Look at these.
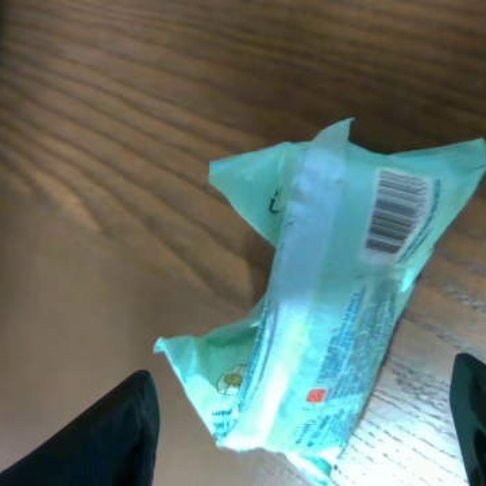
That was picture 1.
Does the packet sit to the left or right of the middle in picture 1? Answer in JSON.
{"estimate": "right"}
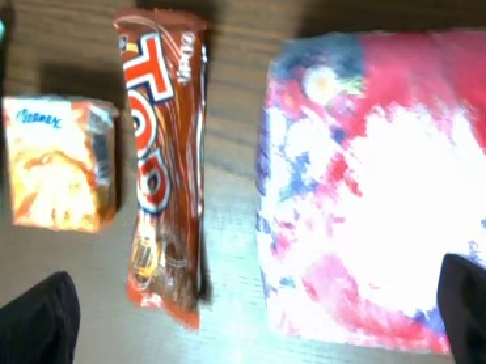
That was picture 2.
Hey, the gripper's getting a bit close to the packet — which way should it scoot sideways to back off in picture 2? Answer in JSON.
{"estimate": "right"}
